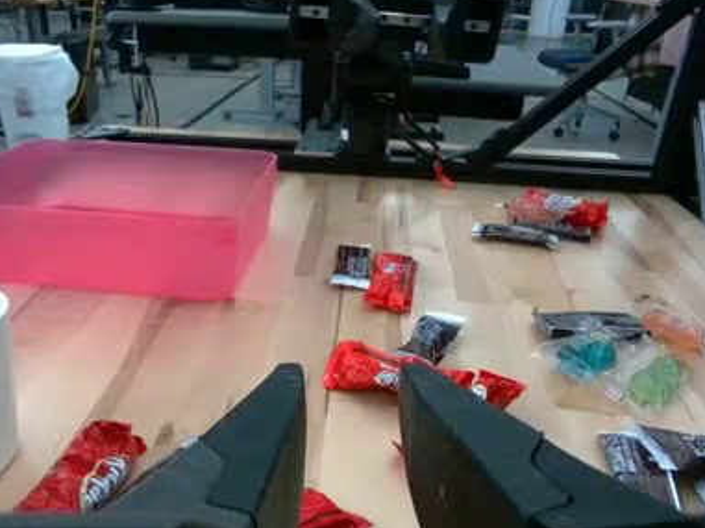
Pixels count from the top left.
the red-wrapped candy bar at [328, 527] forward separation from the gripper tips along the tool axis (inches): 4.2
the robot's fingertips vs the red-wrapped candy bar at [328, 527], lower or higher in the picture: higher
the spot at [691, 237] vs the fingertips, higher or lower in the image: higher
